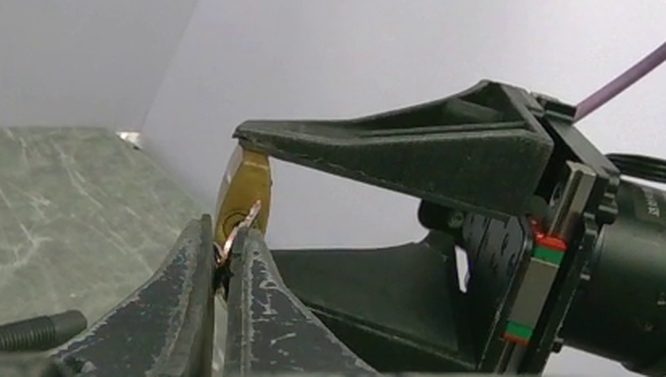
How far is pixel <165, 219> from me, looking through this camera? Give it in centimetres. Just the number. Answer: 75.8
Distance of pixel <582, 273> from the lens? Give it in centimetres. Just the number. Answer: 19.3
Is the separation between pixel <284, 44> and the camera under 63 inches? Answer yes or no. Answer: yes
